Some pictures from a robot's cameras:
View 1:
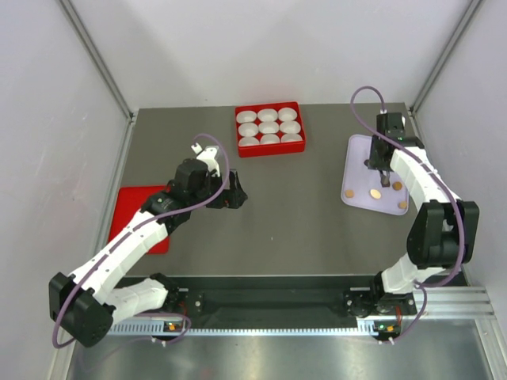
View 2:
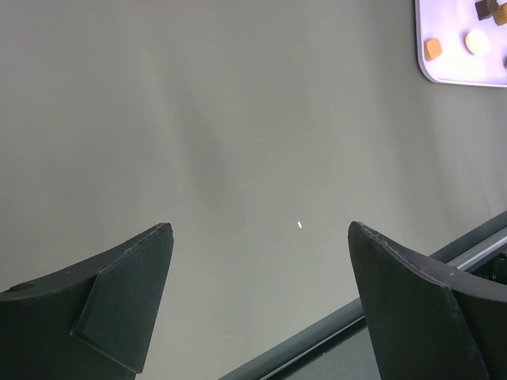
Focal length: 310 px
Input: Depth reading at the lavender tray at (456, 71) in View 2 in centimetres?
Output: The lavender tray at (456, 71) in View 2 is at a depth of 44.4 centimeters.
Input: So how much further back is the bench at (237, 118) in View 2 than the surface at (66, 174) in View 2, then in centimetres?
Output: With the surface at (66, 174) in View 2 set to zero depth, the bench at (237, 118) in View 2 sits at 5.8 centimeters.
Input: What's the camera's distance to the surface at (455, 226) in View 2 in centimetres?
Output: From the lens, the surface at (455, 226) in View 2 is about 45.4 centimeters away.
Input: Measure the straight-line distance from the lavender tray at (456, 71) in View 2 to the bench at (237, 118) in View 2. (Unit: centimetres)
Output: From the lavender tray at (456, 71) in View 2 to the bench at (237, 118) in View 2 it is 34.7 centimeters.
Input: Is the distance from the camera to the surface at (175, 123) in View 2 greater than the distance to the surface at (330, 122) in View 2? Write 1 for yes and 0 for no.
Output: 0
